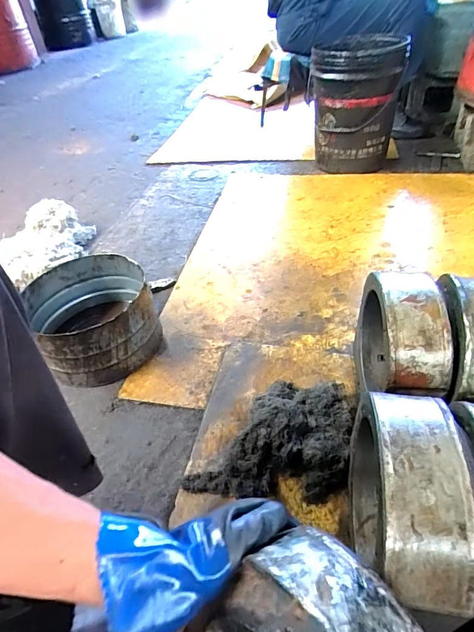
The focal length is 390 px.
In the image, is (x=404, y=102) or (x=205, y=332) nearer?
(x=205, y=332)

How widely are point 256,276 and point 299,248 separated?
0.168 meters

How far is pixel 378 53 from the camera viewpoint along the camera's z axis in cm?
113.6

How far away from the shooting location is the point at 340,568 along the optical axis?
0.329 meters

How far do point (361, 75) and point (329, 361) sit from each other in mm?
921

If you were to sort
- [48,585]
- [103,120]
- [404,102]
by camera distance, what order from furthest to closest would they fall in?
[103,120], [404,102], [48,585]

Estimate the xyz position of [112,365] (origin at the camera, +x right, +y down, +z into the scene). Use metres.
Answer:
(-0.245, 0.097, 0.767)

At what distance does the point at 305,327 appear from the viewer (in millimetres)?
867

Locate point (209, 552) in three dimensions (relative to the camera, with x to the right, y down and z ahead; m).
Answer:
(-0.025, 0.212, 0.350)

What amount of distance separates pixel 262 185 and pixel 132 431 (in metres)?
1.031

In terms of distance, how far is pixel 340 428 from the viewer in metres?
0.629

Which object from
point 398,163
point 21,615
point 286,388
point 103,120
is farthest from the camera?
point 103,120

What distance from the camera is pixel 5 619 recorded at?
1.622 feet

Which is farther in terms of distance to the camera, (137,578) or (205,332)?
(205,332)

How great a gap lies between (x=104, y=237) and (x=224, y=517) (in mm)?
1092

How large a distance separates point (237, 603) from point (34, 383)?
0.274 m

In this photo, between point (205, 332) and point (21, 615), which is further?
point (205, 332)

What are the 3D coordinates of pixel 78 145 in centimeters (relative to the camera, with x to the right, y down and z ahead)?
(-81.8, -88.1, 202.4)

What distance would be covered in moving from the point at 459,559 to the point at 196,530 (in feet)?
0.745

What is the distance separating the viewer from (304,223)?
47.47 inches

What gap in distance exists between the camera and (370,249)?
1.052m

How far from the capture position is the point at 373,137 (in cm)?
131.5

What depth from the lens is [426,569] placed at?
336mm
